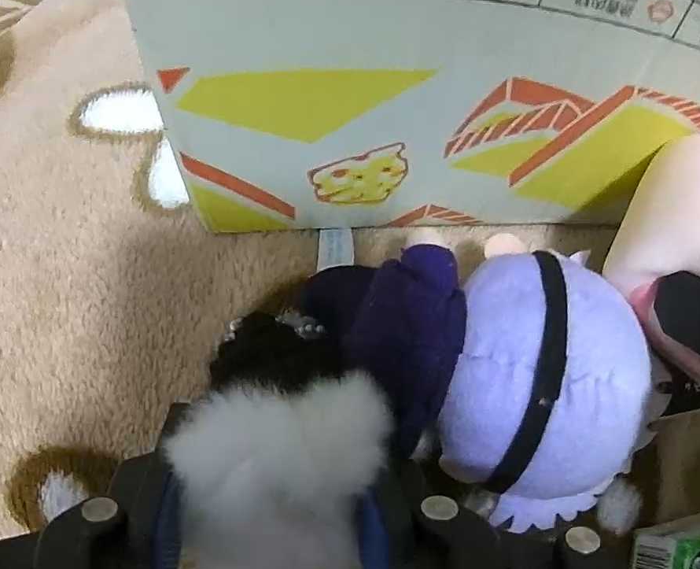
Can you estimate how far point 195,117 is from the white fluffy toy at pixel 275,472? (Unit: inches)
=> 3
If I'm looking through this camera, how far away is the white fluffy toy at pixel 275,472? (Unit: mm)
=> 86
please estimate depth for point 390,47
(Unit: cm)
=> 9
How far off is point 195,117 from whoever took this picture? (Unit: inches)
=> 4
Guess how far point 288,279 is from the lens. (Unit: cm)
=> 15
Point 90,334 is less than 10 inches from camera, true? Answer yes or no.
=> yes
